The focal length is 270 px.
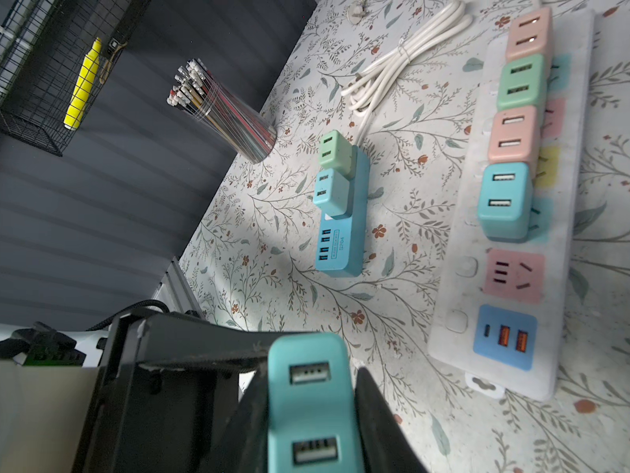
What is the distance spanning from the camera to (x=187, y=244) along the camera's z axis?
0.69 metres

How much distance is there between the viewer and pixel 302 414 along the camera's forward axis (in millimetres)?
76

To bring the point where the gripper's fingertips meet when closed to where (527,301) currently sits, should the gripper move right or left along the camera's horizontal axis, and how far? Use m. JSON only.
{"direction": "right", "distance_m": 0.150}

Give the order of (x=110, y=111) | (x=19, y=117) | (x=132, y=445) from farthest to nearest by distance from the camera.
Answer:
(x=110, y=111) > (x=19, y=117) > (x=132, y=445)

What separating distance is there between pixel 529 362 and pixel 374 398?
0.536ft

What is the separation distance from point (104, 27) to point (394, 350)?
0.65 meters

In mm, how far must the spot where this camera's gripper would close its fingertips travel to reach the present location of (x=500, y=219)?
159

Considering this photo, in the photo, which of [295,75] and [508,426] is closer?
[508,426]

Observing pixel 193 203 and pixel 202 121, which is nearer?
pixel 202 121

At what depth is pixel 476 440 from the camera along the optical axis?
0.670ft

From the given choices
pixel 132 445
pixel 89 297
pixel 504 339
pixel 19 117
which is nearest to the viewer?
pixel 132 445

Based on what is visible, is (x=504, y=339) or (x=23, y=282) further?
(x=23, y=282)

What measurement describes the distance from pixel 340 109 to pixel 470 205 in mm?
289

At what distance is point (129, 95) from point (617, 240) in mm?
714

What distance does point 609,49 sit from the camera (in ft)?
0.75

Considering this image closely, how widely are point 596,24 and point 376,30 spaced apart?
0.30 meters

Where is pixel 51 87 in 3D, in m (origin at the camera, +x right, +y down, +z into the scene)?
(-0.445, -0.237, 0.441)

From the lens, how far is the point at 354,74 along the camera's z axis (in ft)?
1.47

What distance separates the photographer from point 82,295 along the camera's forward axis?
1.928ft

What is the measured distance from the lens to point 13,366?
0.261ft

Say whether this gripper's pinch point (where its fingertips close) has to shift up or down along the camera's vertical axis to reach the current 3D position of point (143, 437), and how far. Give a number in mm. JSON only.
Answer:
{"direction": "down", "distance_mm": 29}

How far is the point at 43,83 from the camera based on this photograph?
1.422 ft

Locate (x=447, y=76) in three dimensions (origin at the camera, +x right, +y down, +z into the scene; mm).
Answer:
(165, -187, 326)

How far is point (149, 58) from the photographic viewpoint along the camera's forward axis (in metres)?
0.51

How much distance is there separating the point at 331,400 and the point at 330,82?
515 millimetres

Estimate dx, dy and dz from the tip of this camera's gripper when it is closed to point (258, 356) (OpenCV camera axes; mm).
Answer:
(-22, -1, 17)

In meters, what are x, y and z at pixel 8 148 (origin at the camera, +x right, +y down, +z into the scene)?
(-0.521, -0.141, 0.444)
